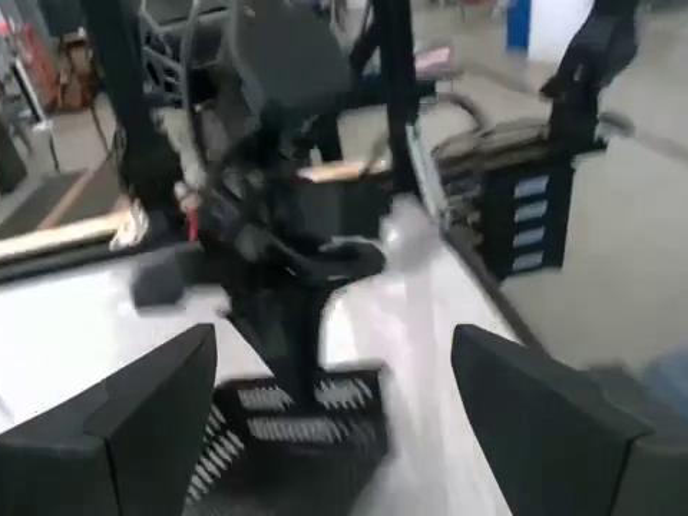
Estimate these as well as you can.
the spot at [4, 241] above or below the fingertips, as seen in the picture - Above.
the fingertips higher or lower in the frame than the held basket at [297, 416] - Higher.
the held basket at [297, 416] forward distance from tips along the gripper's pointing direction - 14.8 centimeters.
